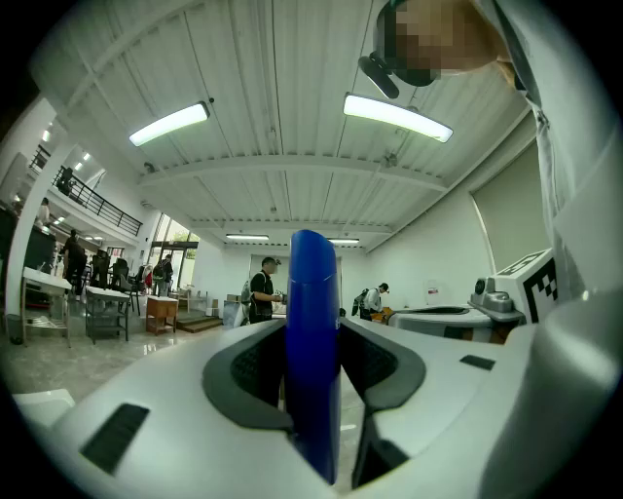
How far away from the viewer does pixel (402, 223) sit in meters?
3.26 m.
What's the depth to pixel (244, 218) in meters?
3.43 m.
Which sits further from the lens, pixel (311, 208) or pixel (328, 128)?
Pixel (311, 208).
Quick one: depth of pixel (425, 188) in meters?
2.20 m.
Estimate depth: pixel (412, 262). I need it in meters.
3.31 m.
How far is pixel (412, 262) away from pixel (328, 128) in meters?
3.51 m.
